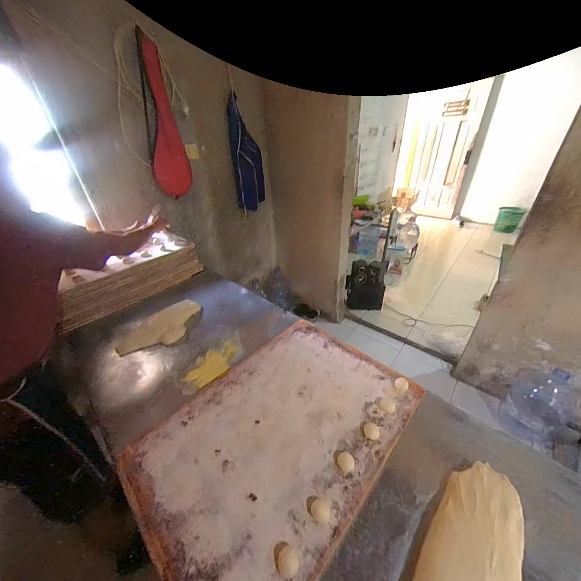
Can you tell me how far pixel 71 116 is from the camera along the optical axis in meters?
1.148

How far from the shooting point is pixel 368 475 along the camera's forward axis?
48.4 cm

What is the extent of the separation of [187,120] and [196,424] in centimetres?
169.0

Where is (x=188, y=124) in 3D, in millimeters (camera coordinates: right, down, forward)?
(-630, -1025, 1511)

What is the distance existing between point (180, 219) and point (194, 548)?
1.670 metres

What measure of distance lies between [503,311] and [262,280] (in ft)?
5.781

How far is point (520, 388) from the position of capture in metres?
1.332

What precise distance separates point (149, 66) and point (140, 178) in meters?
0.571

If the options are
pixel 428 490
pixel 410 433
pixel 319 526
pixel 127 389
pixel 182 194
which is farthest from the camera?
pixel 182 194

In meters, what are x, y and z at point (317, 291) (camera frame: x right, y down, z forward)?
(0.267, 0.009, 2.381)

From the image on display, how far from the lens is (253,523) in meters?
0.430

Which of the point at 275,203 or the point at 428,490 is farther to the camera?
the point at 275,203

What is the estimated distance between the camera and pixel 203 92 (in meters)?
1.516

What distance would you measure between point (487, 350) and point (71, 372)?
2161mm

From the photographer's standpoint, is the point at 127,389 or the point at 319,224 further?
the point at 319,224

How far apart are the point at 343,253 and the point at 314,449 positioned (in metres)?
1.597

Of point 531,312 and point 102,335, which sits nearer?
point 102,335

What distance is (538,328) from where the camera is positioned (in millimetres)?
1306

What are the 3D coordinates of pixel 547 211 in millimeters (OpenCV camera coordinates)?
(1162, -359, 1107)

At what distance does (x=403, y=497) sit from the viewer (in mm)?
478

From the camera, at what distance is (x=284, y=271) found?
2409 mm

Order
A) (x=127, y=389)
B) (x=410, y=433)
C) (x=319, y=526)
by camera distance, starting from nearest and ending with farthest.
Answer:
(x=319, y=526), (x=410, y=433), (x=127, y=389)

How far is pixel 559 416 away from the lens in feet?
4.222
